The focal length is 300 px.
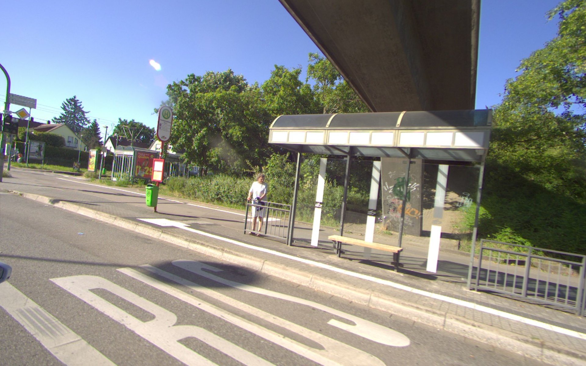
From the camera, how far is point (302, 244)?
7864 mm

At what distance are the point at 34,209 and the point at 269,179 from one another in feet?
30.9

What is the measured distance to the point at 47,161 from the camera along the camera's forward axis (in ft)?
138

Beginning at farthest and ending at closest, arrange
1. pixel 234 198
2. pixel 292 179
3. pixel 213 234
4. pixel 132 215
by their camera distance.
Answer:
pixel 234 198 > pixel 292 179 > pixel 132 215 > pixel 213 234

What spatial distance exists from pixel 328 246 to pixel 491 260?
206 inches

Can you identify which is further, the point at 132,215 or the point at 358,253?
the point at 132,215

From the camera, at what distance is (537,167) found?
12838 millimetres

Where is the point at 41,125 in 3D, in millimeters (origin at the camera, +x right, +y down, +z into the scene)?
(-58135, -14493, 69160)

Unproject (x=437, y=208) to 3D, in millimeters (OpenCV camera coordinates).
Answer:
(2823, 333, 5921)

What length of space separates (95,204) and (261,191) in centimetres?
629

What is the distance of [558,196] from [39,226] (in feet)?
53.5

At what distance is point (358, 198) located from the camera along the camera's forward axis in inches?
556

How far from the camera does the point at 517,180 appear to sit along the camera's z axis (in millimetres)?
14662

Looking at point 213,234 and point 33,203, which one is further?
point 33,203

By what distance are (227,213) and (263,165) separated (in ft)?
16.5

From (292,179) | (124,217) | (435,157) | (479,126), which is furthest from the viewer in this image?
(292,179)

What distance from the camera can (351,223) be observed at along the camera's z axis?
12833mm

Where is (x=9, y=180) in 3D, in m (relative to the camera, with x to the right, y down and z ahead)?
(-14.58, -0.51, 15.38)

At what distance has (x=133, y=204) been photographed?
11.9m

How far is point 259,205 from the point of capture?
813cm

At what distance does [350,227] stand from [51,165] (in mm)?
48252

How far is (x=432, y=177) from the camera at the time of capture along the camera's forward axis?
18.9m
